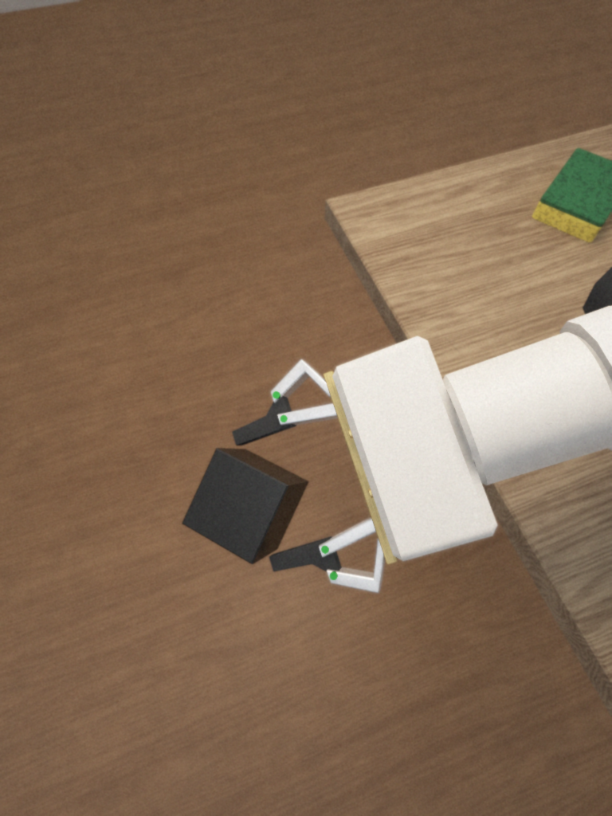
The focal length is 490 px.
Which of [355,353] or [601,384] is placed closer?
[601,384]

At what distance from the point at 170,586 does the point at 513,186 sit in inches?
41.48

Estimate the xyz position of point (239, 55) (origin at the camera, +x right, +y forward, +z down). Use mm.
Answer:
(-301, 2226, -1592)

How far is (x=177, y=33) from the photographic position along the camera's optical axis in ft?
7.591

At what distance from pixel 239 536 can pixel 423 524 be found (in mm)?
100

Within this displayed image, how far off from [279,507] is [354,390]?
76 mm

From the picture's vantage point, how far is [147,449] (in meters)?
1.319

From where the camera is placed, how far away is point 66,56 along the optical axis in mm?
2218

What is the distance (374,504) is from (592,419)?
4.55 inches

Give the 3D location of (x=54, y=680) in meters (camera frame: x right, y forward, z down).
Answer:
(-0.543, 1.064, 0.588)

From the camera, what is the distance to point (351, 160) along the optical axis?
1883 millimetres

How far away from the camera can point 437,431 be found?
0.257 metres

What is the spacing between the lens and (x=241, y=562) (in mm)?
1181

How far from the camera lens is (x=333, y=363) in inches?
57.03

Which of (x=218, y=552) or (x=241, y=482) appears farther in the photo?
(x=218, y=552)

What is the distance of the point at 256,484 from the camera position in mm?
274

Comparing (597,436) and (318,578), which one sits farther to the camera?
(318,578)

